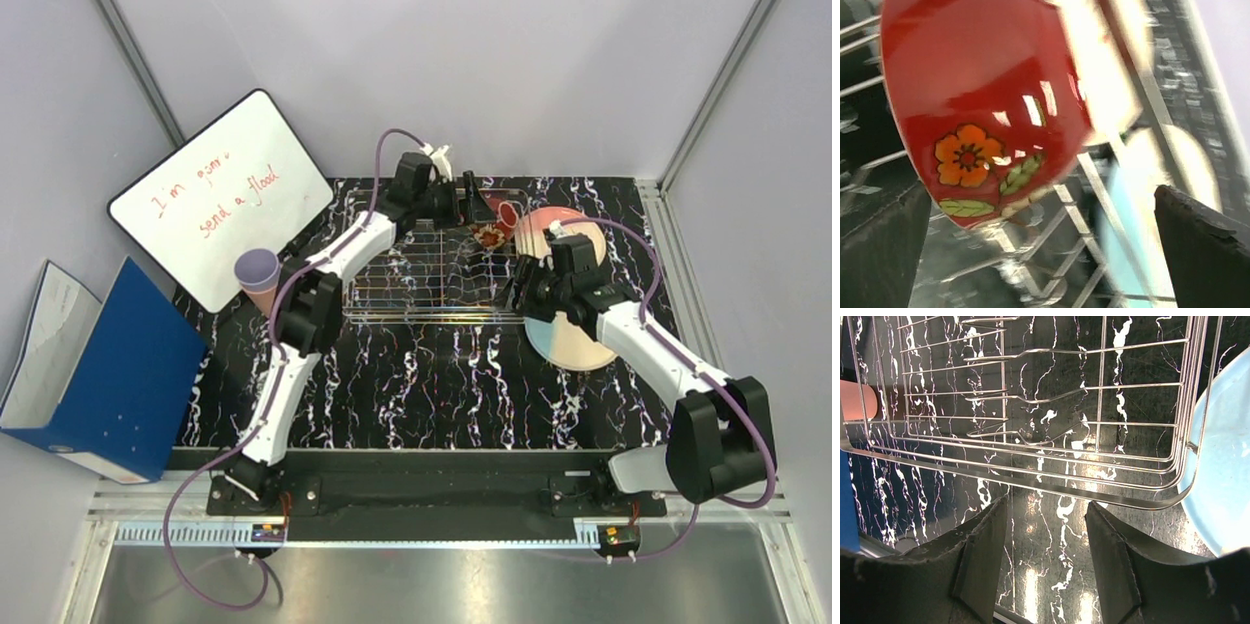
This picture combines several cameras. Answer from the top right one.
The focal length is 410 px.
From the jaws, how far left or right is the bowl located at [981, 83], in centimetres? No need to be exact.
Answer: 2 cm left.
